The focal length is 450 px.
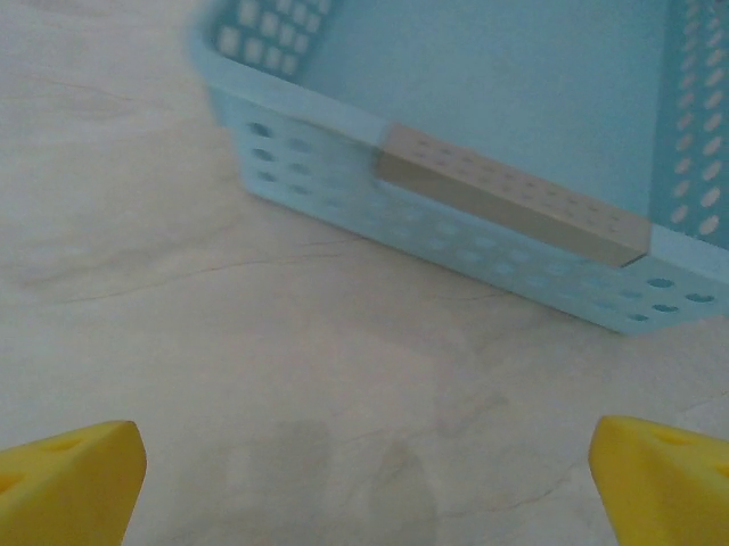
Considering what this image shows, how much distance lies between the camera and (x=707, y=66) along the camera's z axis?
0.233 meters

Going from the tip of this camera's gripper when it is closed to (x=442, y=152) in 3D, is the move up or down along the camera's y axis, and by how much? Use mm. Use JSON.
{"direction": "up", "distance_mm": 69}

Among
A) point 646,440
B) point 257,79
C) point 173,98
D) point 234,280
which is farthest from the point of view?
point 173,98

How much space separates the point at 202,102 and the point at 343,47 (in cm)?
8.2

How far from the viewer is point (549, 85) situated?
0.251 meters

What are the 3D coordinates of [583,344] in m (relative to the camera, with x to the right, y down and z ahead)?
(0.100, 0.031, 0.199)

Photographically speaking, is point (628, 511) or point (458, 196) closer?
point (628, 511)

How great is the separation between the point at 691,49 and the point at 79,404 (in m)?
0.351

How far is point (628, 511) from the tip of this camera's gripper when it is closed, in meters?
0.050

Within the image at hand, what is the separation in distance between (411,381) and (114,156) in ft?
0.540

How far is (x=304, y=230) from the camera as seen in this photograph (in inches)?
7.87

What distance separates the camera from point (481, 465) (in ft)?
0.569

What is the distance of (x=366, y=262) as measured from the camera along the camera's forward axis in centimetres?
19.8

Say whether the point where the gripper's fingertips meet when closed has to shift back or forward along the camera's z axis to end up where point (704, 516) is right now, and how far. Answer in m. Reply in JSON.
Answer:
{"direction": "back", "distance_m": 0.028}

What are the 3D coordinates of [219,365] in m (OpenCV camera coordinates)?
(-0.054, 0.035, 0.173)

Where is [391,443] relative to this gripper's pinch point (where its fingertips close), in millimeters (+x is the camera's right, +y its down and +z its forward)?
(11, 30, 79)

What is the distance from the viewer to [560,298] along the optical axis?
18.5 centimetres

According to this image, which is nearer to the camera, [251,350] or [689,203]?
[251,350]

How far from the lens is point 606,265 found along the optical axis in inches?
5.66

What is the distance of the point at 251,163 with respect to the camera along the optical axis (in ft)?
0.571

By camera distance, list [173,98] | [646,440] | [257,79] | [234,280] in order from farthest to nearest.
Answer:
[173,98] → [234,280] → [257,79] → [646,440]

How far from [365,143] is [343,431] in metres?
0.108

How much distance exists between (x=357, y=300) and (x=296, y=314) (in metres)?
0.026

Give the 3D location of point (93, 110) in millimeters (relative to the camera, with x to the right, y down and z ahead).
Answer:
(-124, -77, 207)

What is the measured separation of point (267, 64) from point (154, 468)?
15.8 centimetres

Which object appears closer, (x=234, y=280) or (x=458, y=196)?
(x=458, y=196)

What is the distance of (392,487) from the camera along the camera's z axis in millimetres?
166
